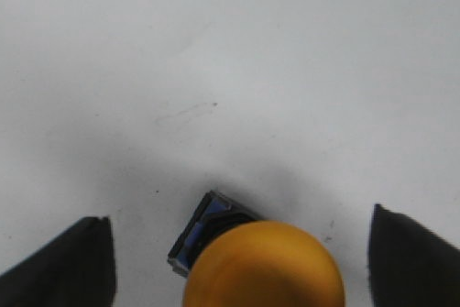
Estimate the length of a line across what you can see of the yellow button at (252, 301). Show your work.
True span ≈ 3.8 cm
Endpoints: (183, 301), (344, 301)
Span in the image = 344 − 183 = 161 px
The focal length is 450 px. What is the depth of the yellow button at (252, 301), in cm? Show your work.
Depth = focal length × true span ÷ span in the image = 450 × 3.8 ÷ 161 = 10.6 cm
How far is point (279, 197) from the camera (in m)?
0.184
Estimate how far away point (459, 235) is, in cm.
19.5
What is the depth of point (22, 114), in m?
0.169
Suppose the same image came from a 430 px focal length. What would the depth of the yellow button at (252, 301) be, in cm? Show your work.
Depth = focal length × true span ÷ span in the image = 430 × 3.8 ÷ 161 = 10.1 cm
